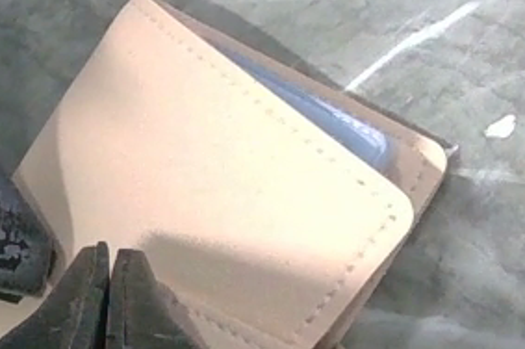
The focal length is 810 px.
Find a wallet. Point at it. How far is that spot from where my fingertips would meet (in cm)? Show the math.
Where the fingertips would meet: pixel (113, 268), depth ≈ 14.9 cm
Wallet: pixel (208, 162), depth ≈ 14.9 cm
Forward = object depth - fingertip depth = 14.9 - 14.9 = 0.0 cm
Right of the fingertips ≈ 1.8 cm
Down from the fingertips ≈ -2.0 cm
Distance = sqrt(forward^2 + right^2 + down^2) = sqrt(0.0^2 + 1.8^2 + (-2.0)^2) = 2.7 cm
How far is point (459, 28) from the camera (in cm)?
15.3
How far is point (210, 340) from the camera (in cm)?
14.2
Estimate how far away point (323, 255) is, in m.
0.14
